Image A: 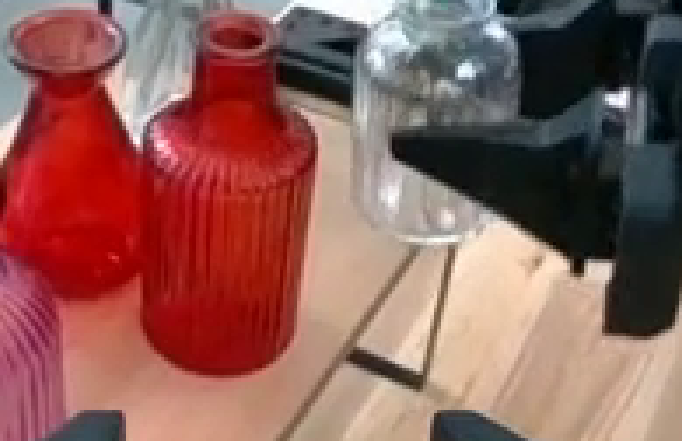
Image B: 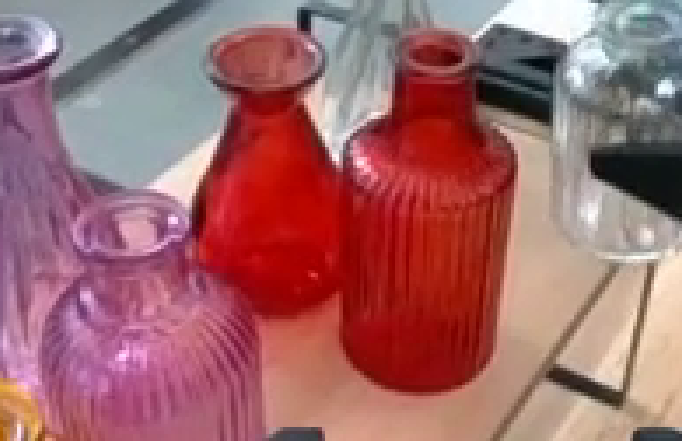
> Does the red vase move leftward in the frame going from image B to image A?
yes
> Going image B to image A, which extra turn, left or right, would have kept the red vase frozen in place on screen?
left
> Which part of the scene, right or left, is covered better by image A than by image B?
right
